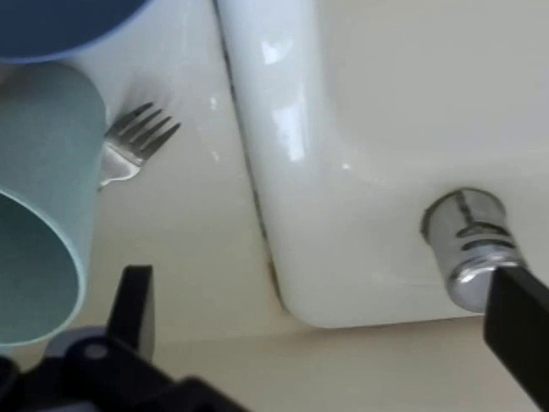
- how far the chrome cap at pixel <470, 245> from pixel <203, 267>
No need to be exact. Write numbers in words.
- Sixteen centimetres.
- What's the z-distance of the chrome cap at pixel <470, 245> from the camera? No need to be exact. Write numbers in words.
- Thirty-three centimetres.
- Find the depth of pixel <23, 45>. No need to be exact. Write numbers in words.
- Twenty-four centimetres.
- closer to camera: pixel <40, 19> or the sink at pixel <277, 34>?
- Pixel <40, 19>.
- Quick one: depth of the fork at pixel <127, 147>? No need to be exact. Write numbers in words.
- Thirty-four centimetres.
